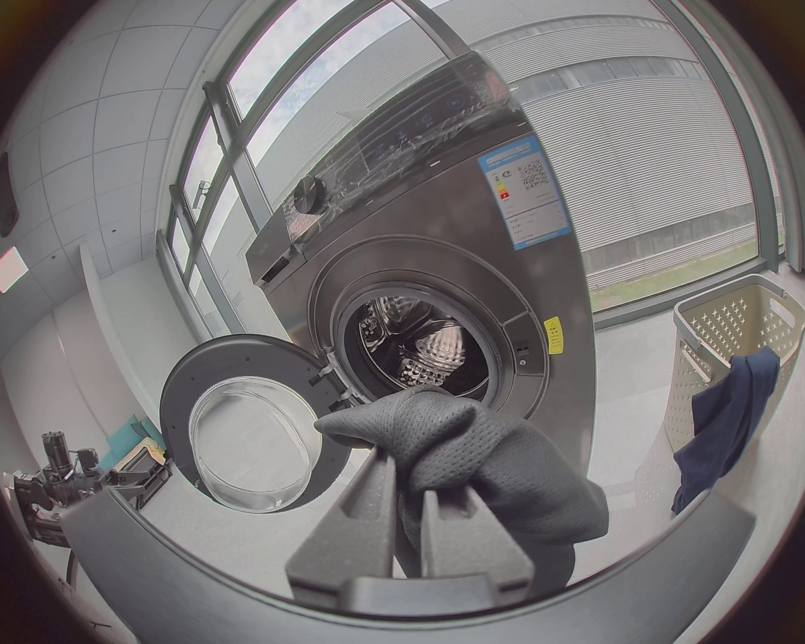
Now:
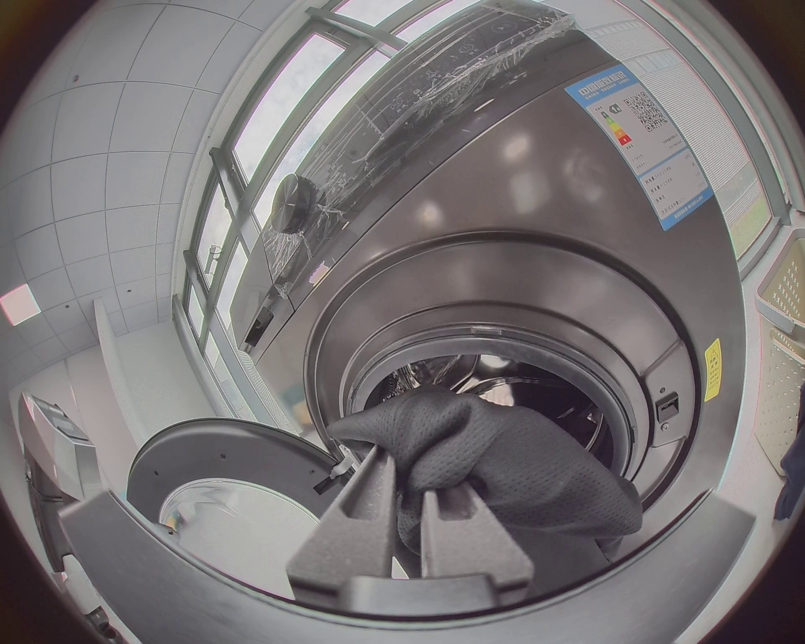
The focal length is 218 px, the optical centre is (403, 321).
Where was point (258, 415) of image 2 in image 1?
hidden
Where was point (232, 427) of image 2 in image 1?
[253, 339]
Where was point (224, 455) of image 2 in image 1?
[248, 359]
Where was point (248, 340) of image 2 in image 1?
[264, 277]
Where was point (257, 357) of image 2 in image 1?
[270, 290]
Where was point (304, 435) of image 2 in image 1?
[301, 348]
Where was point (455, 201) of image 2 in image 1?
[403, 218]
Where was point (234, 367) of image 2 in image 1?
[219, 298]
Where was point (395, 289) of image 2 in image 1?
[370, 257]
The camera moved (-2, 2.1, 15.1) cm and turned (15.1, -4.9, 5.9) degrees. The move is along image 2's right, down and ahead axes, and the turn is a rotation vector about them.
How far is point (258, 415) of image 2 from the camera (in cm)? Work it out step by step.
In image 1: hidden, so can't triangulate
Depth by eye ≈ 199.1 cm
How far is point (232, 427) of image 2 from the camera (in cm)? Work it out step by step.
In image 1: (253, 339)
Lens distortion: too large to triangulate
Depth by eye ≈ 23.9 cm
